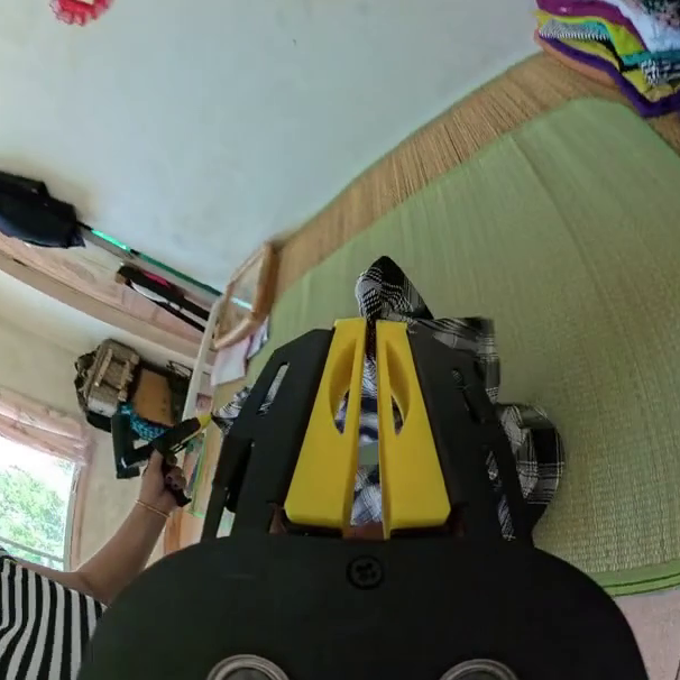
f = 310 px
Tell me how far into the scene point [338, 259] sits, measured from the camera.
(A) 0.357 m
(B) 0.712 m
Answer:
B
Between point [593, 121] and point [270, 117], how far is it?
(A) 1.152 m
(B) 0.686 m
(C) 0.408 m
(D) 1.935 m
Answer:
B
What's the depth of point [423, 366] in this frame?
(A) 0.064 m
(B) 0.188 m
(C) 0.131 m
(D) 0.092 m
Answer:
D
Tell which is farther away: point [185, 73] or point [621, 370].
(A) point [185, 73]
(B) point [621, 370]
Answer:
A
